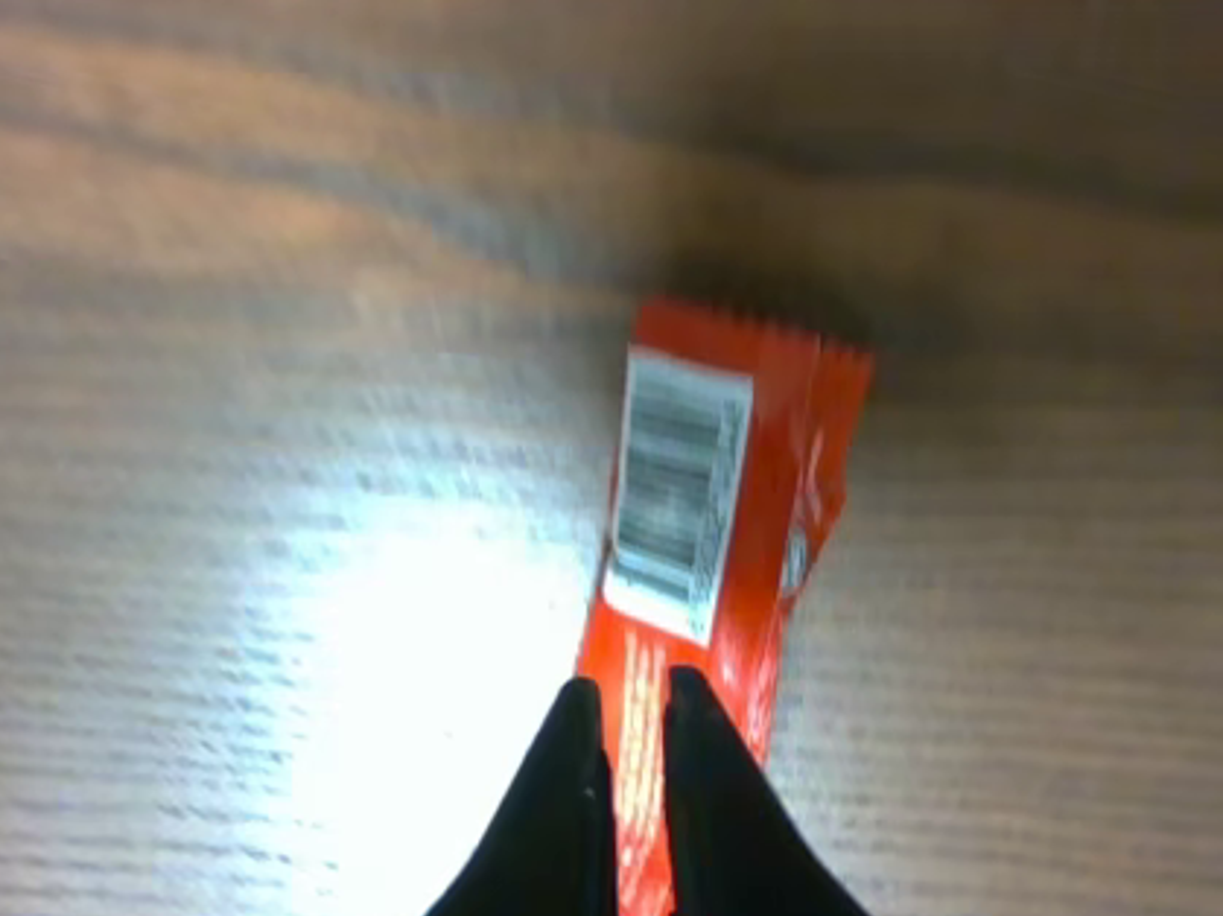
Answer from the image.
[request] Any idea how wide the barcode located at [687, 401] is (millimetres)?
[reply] 16
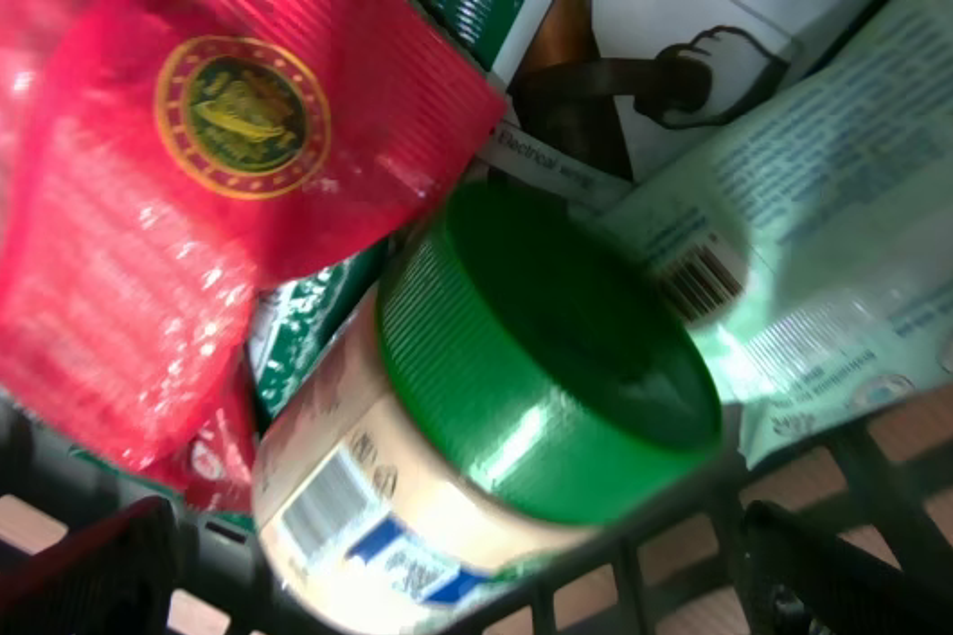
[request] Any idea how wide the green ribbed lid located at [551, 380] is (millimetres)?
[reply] 55
